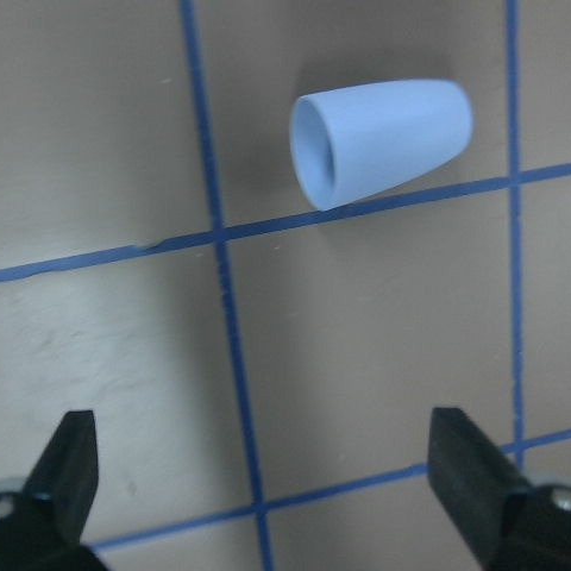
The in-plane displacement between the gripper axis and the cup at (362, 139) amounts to 2.8 inches right and 3.4 inches up.
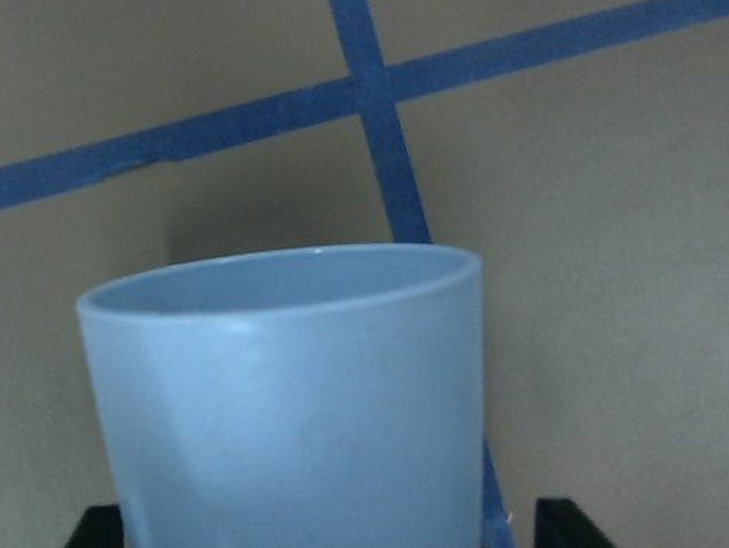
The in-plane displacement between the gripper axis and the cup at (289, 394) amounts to 0.4 inches left and 1.7 inches up.
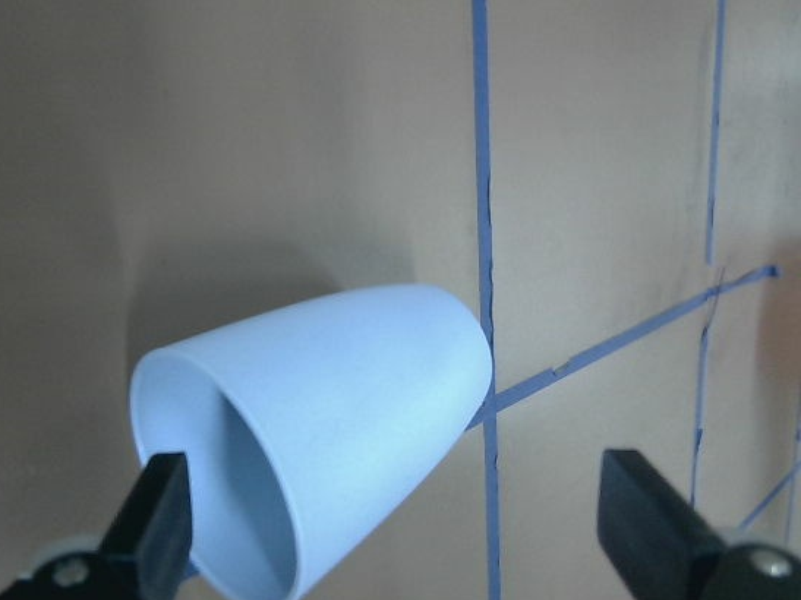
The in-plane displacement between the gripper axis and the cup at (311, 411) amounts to 0.8 inches left and 0.2 inches up.
